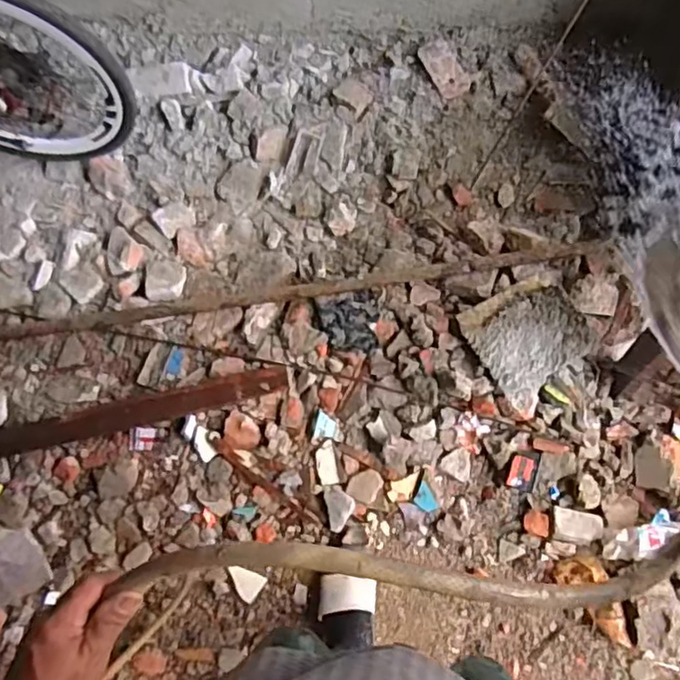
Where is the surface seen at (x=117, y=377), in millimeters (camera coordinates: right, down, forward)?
(-478, 81, 1379)

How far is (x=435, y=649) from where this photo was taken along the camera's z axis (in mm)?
1186

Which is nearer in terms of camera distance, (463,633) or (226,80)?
(463,633)

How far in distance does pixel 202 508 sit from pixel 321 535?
0.25 meters

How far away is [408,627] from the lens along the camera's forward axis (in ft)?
3.96

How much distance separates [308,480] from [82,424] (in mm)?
497

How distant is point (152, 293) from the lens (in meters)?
1.42

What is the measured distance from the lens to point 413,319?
1.33 m

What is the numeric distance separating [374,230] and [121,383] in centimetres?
65.8

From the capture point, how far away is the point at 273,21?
1563 millimetres

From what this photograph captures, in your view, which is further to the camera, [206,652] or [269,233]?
[269,233]

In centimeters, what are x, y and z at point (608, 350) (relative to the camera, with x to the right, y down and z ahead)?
(56.8, 2.2, 127.7)

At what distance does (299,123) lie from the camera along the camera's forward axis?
1.53 meters

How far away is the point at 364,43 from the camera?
1.60 metres

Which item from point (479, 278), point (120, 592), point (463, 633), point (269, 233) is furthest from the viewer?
point (269, 233)

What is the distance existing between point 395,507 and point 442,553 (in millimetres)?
128

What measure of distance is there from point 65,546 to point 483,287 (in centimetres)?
101.2

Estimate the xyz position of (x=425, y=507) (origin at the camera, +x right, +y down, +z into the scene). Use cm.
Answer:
(17.3, 33.9, 124.9)

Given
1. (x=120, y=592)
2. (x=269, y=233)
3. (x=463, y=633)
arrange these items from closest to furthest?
(x=120, y=592)
(x=463, y=633)
(x=269, y=233)

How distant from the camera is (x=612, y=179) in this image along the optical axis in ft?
2.59

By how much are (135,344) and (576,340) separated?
0.94 meters

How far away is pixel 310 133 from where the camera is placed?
1.52m

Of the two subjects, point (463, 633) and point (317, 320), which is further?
point (317, 320)
